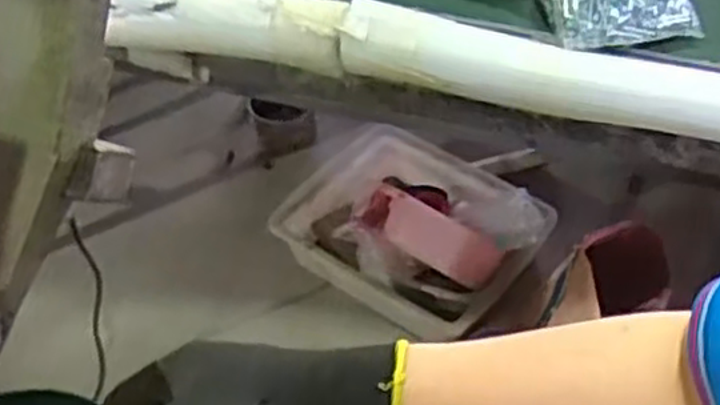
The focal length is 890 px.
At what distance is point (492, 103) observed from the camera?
3.100 ft

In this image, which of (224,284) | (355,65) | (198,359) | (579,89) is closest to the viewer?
(198,359)

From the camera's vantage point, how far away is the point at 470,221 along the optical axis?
1.77 m

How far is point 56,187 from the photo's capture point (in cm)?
33.1

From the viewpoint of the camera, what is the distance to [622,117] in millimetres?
892

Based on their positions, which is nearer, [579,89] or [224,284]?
[579,89]

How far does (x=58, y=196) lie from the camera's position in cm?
33.5

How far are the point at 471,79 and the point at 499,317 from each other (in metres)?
0.91

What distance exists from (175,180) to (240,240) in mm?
376

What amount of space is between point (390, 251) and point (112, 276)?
0.53 metres

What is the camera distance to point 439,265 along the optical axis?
1728 millimetres

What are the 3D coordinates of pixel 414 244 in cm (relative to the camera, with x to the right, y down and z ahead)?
(10.9, 8.1, 172.9)

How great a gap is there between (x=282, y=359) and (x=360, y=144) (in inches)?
66.46

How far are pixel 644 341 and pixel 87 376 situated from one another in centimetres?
149.2

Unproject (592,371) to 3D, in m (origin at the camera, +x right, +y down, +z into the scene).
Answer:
(0.110, 0.080, 0.412)

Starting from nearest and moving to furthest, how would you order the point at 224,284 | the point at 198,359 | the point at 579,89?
1. the point at 198,359
2. the point at 579,89
3. the point at 224,284

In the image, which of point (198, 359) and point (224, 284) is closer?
point (198, 359)

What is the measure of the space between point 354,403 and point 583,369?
0.12m

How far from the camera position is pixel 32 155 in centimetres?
32.2

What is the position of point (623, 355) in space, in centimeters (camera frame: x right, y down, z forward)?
(12.5, 7.3, 41.1)

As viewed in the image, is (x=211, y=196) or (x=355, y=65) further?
(x=211, y=196)

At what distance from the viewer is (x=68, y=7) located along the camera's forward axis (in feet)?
1.02

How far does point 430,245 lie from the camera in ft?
5.68
